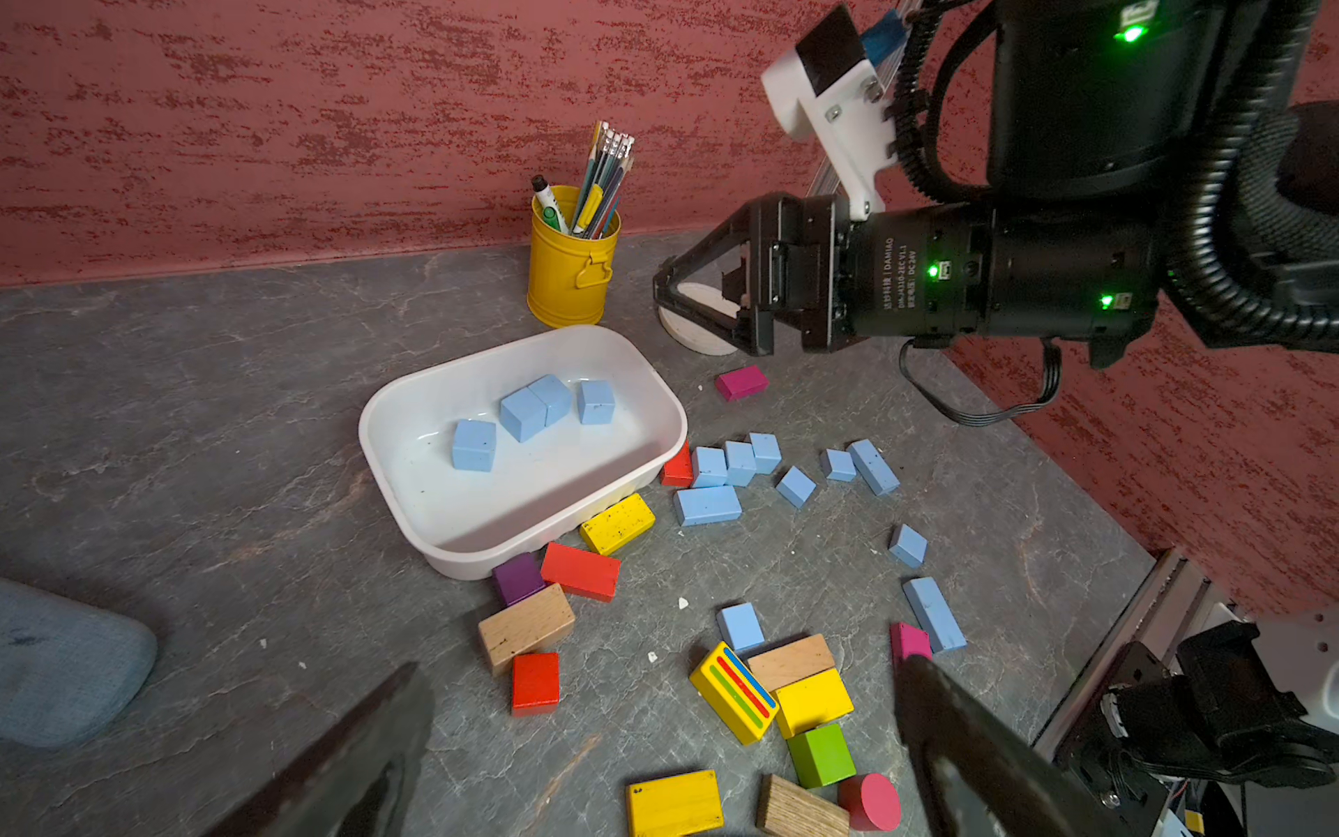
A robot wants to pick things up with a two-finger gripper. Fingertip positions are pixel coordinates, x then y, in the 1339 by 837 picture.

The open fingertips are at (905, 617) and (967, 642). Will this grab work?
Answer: Yes

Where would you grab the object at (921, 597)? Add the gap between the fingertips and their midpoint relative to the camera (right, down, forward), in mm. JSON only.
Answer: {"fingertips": [[916, 576], [951, 662]], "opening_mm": 75, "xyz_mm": [256, 181, 448]}

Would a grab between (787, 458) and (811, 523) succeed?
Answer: Yes

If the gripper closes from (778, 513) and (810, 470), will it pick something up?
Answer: Yes

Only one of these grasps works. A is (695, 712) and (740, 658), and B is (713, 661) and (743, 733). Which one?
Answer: A

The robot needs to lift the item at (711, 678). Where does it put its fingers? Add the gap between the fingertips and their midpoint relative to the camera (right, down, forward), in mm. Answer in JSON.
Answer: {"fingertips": [[686, 725], [768, 674]], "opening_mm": 77, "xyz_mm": [49, 199, 353]}

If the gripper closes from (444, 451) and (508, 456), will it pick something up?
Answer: Yes

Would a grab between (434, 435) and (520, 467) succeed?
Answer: No

